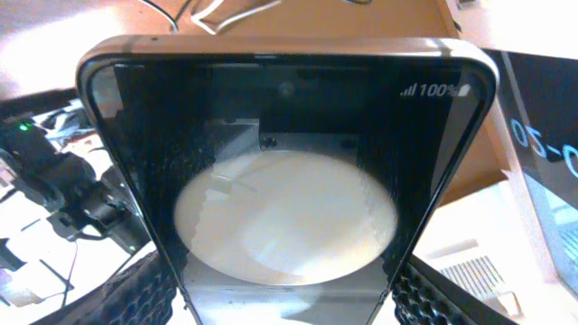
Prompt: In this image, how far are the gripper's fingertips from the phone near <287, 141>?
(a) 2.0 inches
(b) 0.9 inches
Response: (a)

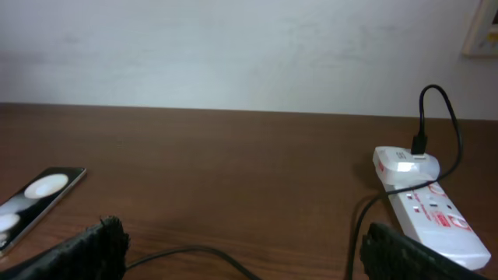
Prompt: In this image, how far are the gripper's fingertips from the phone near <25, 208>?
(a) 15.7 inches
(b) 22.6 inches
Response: (a)

